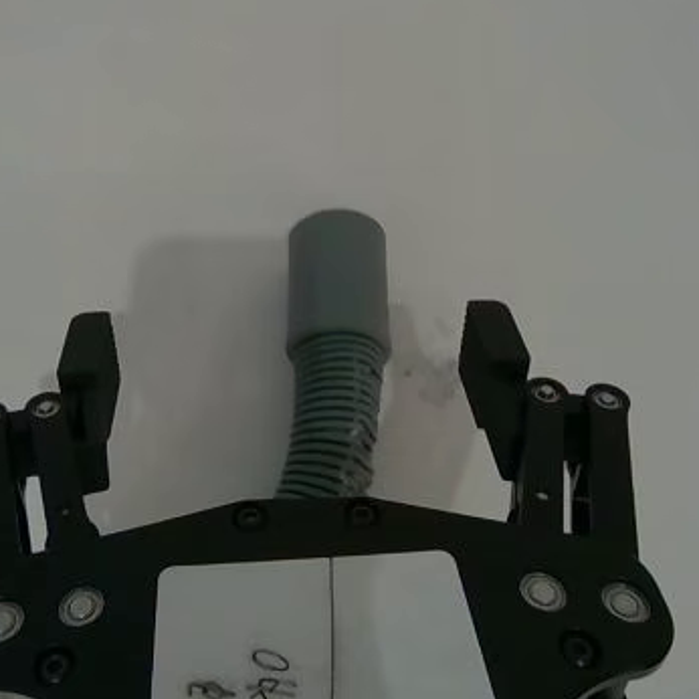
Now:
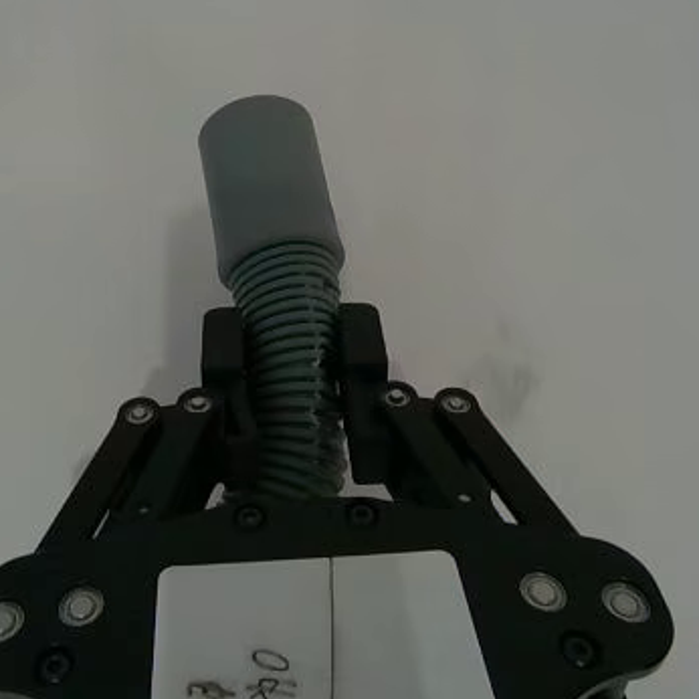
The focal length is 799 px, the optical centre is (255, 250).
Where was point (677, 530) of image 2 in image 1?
hidden
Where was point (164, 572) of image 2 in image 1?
on the gripper
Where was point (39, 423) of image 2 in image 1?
hidden
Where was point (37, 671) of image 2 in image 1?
on the gripper
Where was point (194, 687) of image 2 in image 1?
on the gripper
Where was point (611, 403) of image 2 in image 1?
hidden
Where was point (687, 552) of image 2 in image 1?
hidden
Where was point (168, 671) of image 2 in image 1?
on the gripper
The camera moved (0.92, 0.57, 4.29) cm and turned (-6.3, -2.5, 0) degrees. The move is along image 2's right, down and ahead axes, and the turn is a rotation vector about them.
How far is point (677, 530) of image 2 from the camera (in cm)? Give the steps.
Same point in image 1: hidden, so can't triangulate
Depth ≈ 18.0 cm
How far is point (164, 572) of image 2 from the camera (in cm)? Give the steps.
Same point in image 1: it moves with the camera, so can't triangulate
Depth ≈ 11.5 cm
